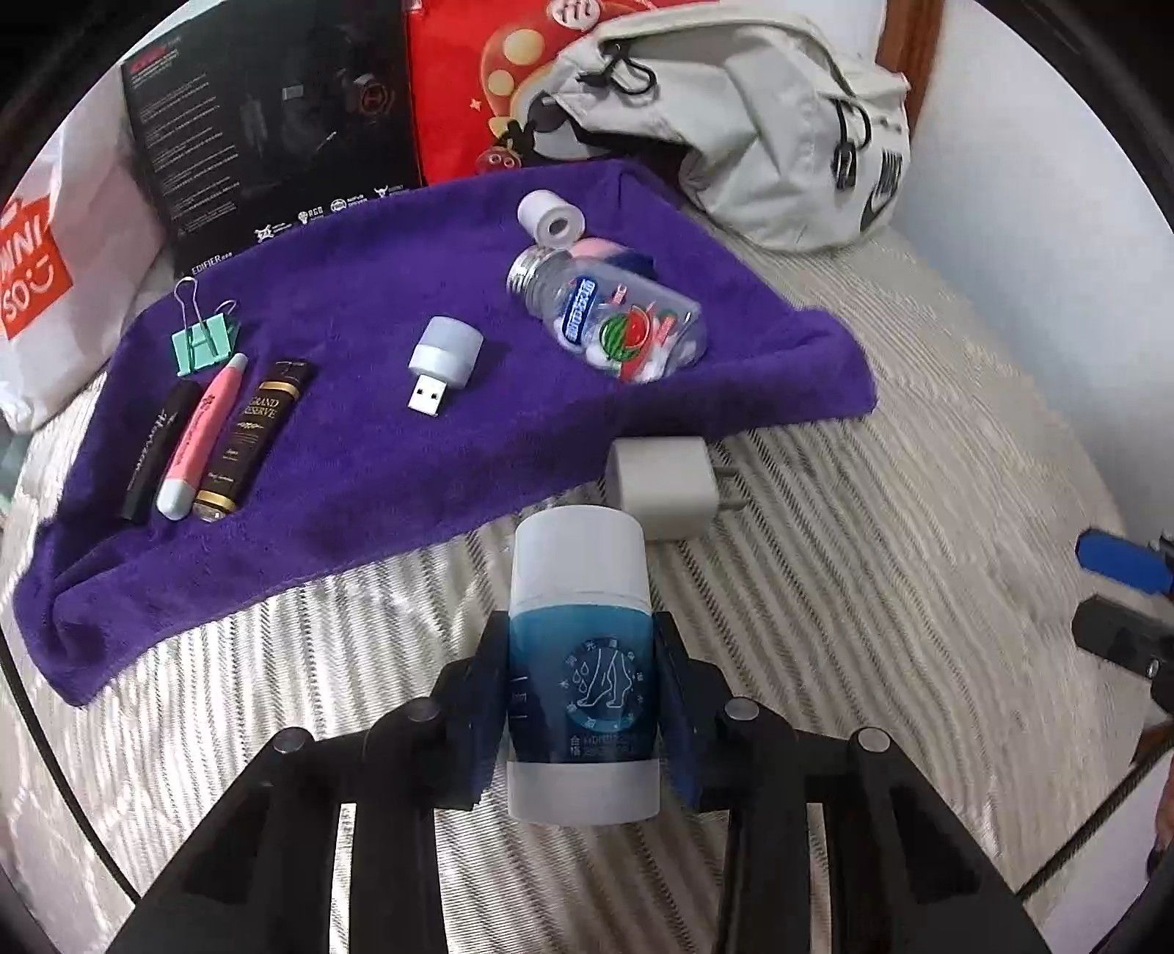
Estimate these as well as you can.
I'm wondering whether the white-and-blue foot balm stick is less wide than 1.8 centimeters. no
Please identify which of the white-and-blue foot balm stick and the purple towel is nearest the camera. white-and-blue foot balm stick
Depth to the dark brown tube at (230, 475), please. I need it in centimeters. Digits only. 13.2
